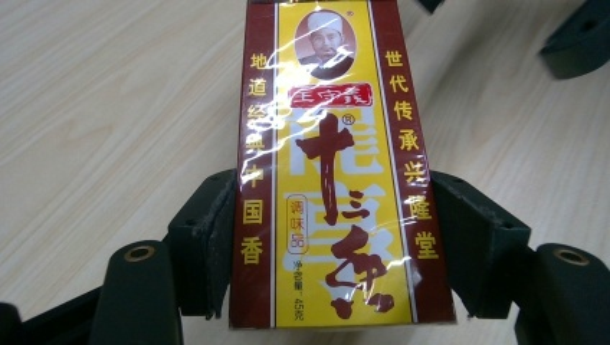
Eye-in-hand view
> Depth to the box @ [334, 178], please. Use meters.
roughly 0.082m
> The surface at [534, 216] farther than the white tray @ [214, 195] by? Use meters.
not in this picture
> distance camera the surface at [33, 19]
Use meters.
roughly 0.207m
